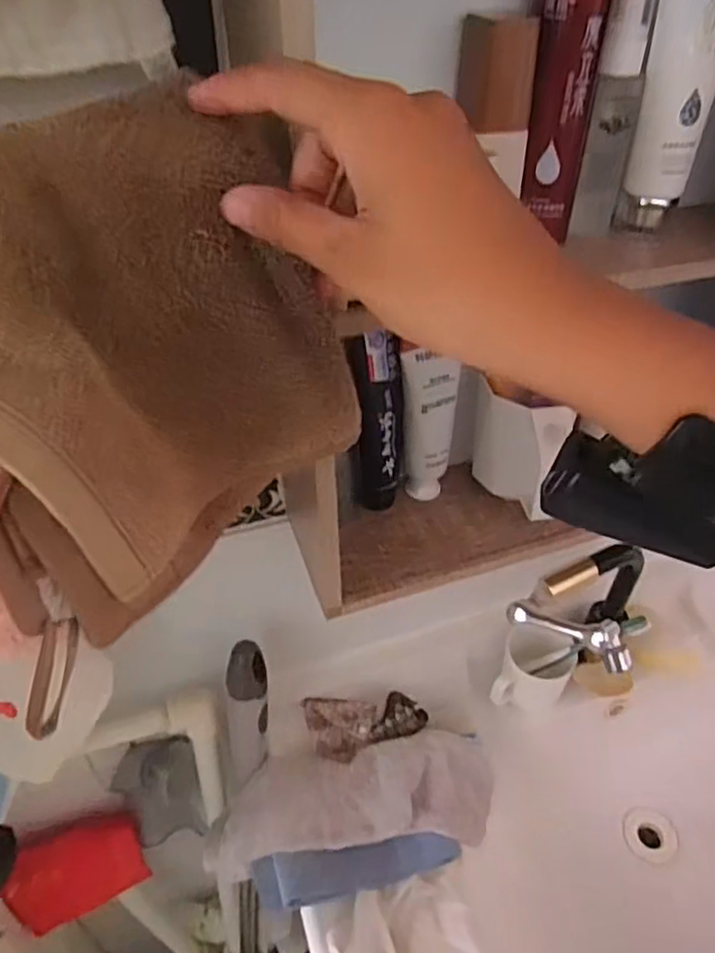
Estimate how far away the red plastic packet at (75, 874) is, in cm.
68.0
